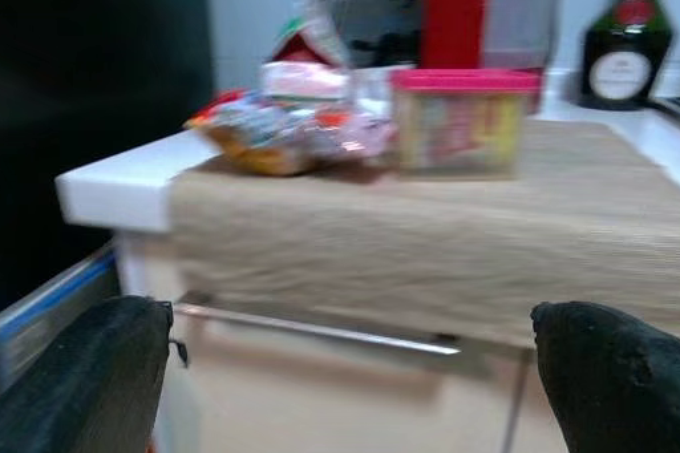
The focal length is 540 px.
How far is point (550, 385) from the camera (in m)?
0.097
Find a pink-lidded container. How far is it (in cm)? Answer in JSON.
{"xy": [457, 116], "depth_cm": 34.4}
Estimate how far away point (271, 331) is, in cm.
39.8
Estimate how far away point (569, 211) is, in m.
0.307
